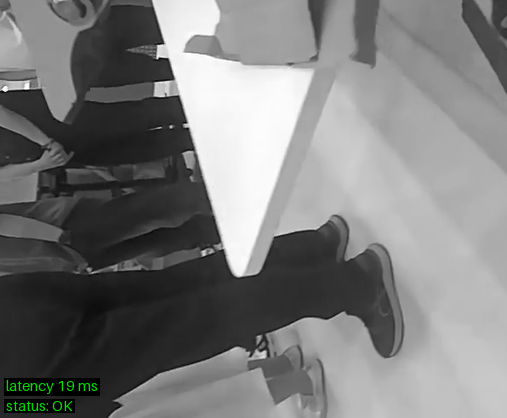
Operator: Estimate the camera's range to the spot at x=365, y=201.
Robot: 120.4 centimetres.
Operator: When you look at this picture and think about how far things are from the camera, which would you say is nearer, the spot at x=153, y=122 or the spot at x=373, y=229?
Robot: The spot at x=373, y=229.
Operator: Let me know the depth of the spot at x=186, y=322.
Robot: 101.4 centimetres.
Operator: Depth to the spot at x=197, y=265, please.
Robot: 112.7 centimetres.
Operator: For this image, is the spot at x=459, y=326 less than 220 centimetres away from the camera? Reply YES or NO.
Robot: YES.
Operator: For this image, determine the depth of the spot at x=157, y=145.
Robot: 236.2 centimetres.
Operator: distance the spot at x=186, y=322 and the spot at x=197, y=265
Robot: 16.1 centimetres.
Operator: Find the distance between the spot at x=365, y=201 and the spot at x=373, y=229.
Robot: 8.6 centimetres.
